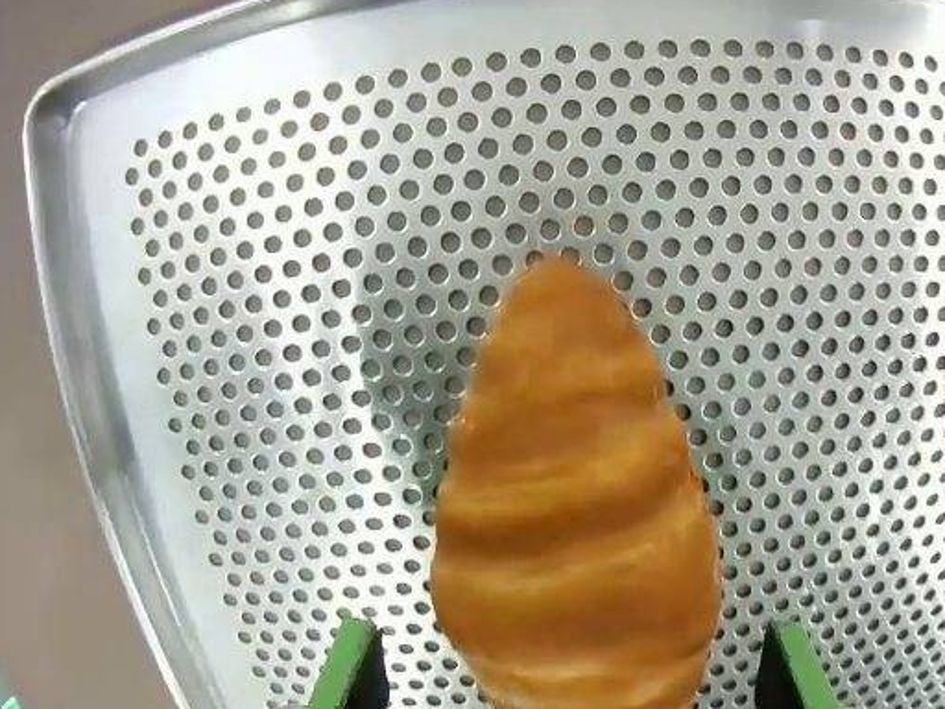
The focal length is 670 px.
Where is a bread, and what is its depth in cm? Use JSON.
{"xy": [576, 589], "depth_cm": 13.4}
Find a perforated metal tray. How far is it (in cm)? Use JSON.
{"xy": [294, 194], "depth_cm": 14.6}
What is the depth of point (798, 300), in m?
0.163
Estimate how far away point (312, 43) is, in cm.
13.3
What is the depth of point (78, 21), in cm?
12.3
